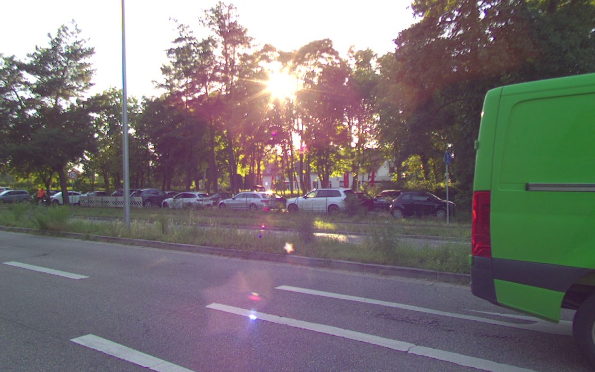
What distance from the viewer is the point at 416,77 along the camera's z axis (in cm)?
2279

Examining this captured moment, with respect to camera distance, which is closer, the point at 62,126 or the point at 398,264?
the point at 398,264

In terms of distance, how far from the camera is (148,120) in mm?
55654

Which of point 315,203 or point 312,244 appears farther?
point 315,203

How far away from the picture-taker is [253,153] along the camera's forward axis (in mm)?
51638

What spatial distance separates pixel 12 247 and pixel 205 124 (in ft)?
118

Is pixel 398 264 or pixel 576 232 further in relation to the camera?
pixel 398 264

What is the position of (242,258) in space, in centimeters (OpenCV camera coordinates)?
(-114, 144, 986)

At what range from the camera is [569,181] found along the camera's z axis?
4033 mm

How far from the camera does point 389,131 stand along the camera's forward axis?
34.8 m

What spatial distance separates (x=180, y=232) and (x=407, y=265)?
22.2ft

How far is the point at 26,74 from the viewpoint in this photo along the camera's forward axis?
38.1m

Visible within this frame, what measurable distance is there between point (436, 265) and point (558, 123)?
4277 mm

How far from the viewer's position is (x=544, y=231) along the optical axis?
4091 mm

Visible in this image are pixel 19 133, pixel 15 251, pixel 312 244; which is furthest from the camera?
pixel 19 133

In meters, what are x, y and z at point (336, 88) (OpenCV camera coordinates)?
(3.44, -8.66, 44.50)

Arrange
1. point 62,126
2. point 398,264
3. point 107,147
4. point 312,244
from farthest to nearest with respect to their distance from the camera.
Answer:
point 107,147 → point 62,126 → point 312,244 → point 398,264

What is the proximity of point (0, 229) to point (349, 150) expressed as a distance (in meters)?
39.1

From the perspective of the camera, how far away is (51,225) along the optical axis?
14646 mm

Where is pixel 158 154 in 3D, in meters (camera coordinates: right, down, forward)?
(-17.37, -3.77, 59.43)

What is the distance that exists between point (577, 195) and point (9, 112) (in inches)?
1679

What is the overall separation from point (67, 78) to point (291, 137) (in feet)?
68.2

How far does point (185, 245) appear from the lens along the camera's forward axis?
1129 centimetres
